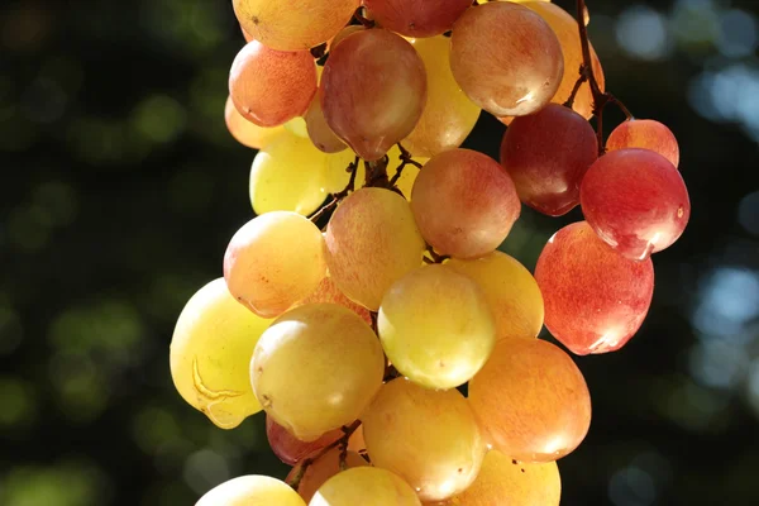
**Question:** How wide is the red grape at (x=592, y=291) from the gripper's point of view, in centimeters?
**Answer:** 1.9 centimeters.

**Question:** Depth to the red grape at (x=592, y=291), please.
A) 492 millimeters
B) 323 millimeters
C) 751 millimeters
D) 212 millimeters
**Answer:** D

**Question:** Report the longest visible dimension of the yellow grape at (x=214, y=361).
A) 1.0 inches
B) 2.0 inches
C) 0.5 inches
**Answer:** A

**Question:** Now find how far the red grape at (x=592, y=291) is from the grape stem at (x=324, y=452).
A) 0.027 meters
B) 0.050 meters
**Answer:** B

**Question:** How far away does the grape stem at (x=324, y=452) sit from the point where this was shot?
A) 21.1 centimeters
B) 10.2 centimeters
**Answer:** A

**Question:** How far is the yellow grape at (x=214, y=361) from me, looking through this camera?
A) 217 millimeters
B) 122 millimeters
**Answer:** A

